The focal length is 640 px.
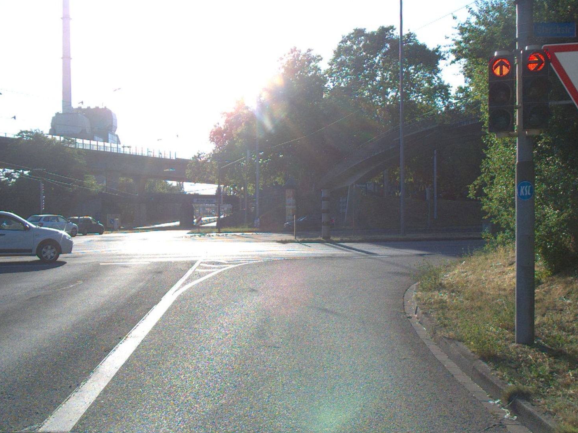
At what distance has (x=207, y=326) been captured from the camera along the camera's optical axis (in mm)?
8566

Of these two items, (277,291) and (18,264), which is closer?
(277,291)

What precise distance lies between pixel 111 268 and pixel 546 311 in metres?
12.1

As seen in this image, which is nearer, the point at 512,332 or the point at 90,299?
the point at 512,332

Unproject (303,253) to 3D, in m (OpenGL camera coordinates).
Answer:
(0.54, -1.30, -23.59)

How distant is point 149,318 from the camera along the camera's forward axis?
30.5 feet

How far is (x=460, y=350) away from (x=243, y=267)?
1129 cm

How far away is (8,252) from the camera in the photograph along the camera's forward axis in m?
18.6

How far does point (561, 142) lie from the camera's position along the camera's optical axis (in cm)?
998

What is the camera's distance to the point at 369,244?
29941 mm

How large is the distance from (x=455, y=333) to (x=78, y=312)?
5.54 metres

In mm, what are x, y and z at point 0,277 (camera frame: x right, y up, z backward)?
(-6762, -1374, -14754)

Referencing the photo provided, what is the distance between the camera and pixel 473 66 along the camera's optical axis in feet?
41.2

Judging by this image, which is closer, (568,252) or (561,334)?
(561,334)

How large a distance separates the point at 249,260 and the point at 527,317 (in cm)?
1223

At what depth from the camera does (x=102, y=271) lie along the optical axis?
55.1 ft

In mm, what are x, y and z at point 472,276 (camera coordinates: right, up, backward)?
(3591, -1122, -12676)

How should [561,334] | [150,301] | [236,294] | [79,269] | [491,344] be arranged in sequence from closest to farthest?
1. [491,344]
2. [561,334]
3. [150,301]
4. [236,294]
5. [79,269]

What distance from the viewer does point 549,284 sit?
10.3m

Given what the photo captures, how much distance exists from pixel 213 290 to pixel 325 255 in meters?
10.5

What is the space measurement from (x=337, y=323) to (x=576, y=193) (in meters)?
4.19

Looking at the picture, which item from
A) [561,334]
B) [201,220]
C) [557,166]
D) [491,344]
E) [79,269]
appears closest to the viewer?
[491,344]

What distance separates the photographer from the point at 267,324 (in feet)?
29.1
